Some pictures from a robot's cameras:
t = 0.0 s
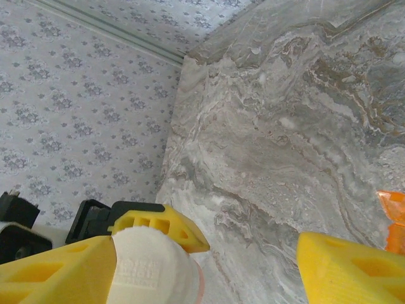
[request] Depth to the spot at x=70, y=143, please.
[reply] About 25.9 inches.
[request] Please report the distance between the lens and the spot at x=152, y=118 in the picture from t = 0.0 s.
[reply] About 30.6 inches.
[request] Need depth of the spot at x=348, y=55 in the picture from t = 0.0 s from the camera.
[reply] About 12.0 inches.
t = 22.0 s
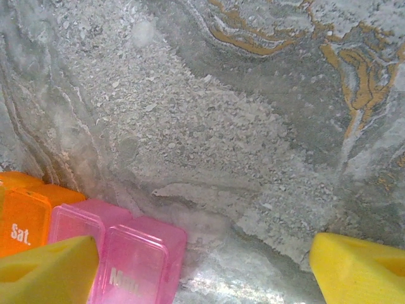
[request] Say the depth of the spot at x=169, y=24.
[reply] About 4.3 inches.
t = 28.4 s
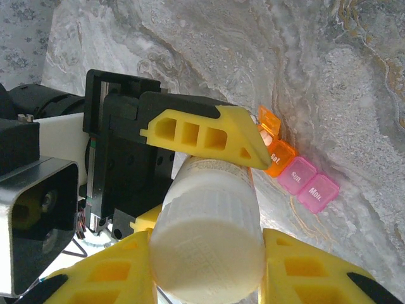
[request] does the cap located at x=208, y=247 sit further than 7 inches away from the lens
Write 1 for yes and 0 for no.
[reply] 0
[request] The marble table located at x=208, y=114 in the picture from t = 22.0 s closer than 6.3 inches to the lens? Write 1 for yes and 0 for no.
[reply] 1
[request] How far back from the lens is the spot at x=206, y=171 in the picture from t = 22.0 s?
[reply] About 4.2 inches.
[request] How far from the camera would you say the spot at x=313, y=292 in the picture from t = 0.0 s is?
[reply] About 3.2 inches.
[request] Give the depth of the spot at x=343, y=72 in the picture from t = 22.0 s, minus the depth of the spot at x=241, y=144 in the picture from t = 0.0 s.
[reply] -14.1 inches.
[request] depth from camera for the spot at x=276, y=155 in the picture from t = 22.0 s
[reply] About 3.8 inches.
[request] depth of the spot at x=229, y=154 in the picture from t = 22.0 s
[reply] About 4.1 inches.
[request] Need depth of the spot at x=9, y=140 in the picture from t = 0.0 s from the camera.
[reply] About 23.1 inches.
